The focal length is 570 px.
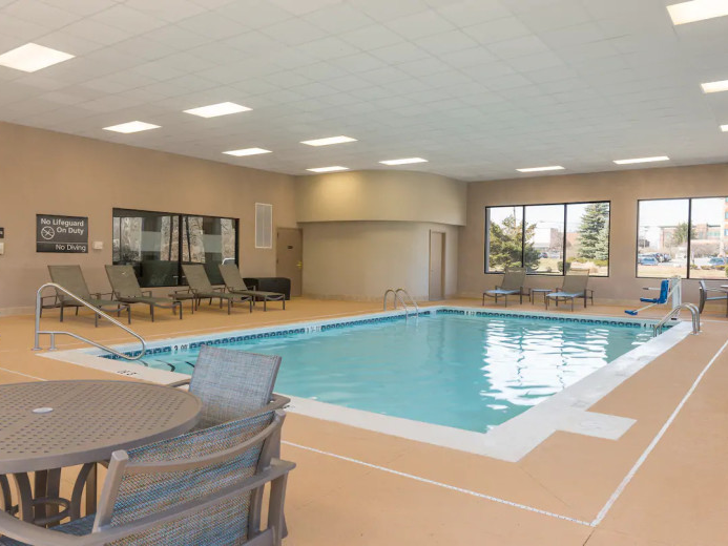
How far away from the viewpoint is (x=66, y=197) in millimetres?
10421

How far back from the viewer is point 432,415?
16.8ft

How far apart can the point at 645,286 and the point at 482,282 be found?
4115 mm

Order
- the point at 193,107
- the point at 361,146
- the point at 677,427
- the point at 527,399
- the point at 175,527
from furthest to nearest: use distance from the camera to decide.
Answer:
1. the point at 361,146
2. the point at 193,107
3. the point at 527,399
4. the point at 677,427
5. the point at 175,527

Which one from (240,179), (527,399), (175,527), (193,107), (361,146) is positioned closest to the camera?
(175,527)

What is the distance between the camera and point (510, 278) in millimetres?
15258

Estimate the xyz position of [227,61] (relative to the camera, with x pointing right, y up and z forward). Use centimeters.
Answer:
(-155, 240, 646)

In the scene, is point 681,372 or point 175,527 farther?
point 681,372

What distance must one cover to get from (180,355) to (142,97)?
3635 mm

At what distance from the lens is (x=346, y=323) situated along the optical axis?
431 inches

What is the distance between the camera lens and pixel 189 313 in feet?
36.4

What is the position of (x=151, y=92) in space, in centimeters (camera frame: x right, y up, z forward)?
(-288, 245, 771)

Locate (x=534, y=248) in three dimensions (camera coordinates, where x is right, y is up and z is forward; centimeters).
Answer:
(463, 67, 1580)

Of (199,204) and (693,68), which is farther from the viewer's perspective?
(199,204)

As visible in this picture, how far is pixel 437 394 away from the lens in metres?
5.88

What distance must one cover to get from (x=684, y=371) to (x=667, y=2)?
11.6 feet

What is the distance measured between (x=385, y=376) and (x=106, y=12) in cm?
466

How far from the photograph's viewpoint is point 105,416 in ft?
6.04

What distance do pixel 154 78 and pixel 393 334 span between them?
18.2 feet

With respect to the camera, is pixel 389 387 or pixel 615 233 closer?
pixel 389 387

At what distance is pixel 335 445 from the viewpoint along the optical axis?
3.39 meters

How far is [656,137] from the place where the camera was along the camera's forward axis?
10.3m

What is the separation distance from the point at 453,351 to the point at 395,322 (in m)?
3.48
